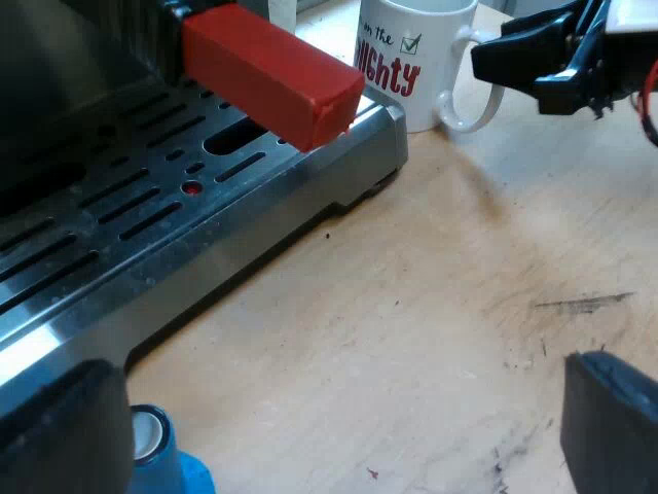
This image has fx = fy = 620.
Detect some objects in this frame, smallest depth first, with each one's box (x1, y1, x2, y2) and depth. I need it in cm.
blue cylindrical object: [127, 404, 185, 494]; 21.3 cm
silver espresso machine: [0, 0, 407, 420]; 31.3 cm
white mug: [354, 0, 504, 132]; 42.9 cm

